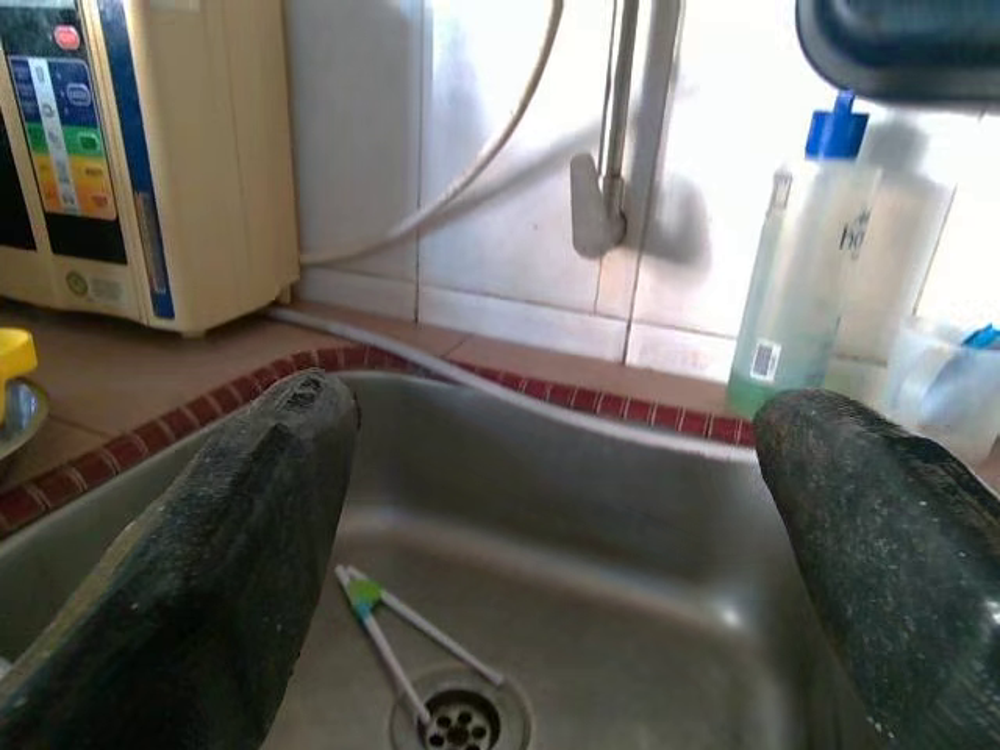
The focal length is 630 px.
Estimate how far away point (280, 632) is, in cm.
6.9
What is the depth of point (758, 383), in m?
0.428
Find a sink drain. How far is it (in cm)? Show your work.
Pixel: (477, 714)
Edges: (394, 708), (525, 708)
Apparent size = 525 - 394 = 131 px
Real size ≈ 8.4 cm
Distance = focal length · real size / apparent size = 630 · 8.4 / 131 = 40.4 cm
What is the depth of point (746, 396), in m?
0.438
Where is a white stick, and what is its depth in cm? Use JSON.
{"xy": [394, 602], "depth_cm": 46.5}
